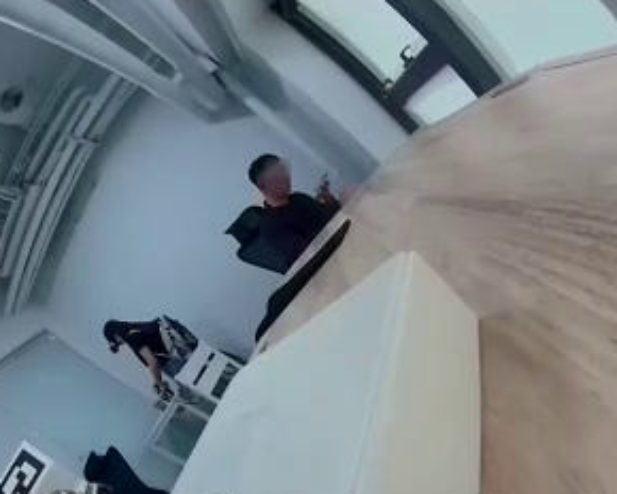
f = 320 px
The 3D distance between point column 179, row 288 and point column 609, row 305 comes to 3.41 m.
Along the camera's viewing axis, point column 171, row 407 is 2.33 m out.
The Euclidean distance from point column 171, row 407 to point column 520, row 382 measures 2.82 m.
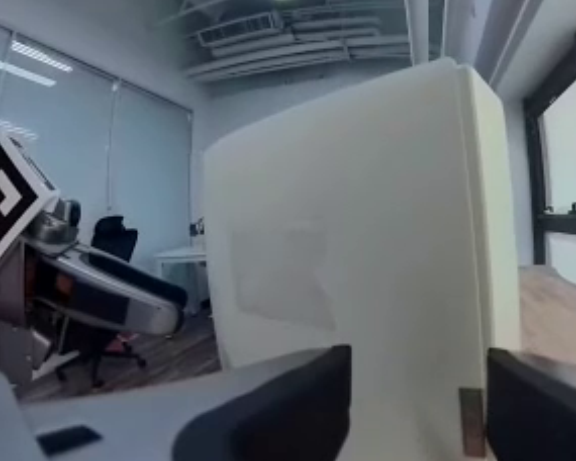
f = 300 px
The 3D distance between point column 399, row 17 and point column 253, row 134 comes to 3.32 m.
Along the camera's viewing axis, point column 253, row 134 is 0.21 m out.
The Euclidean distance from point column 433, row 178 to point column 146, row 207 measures 3.45 m.
